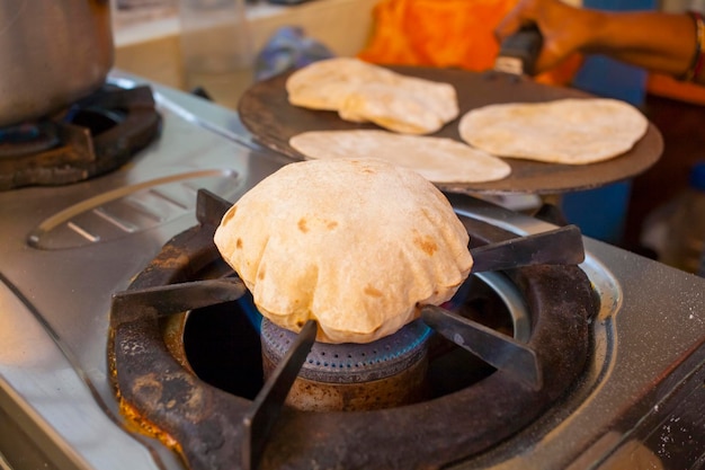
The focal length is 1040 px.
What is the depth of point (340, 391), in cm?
60.4
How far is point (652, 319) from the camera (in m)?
0.643
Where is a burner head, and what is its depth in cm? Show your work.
Location: (354, 370)
Edge pixels: (264, 367), (426, 370)
Size in pixels = √((426 − 264)² + (370 − 367)²) = 162 px
Actual size ≈ 9.5 cm
Depth = focal length × actual size / size in pixels = 1040 × 9.5 / 162 = 61.0 cm
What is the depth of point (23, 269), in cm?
70.6
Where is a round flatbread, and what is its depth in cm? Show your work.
Location: (345, 247)
Edge pixels: (214, 240), (471, 256)
Size in pixels = √((471 − 214)² + (256 − 240)²) = 257 px
Actual size ≈ 14.6 cm
Depth = focal length × actual size / size in pixels = 1040 × 14.6 / 257 = 59.1 cm
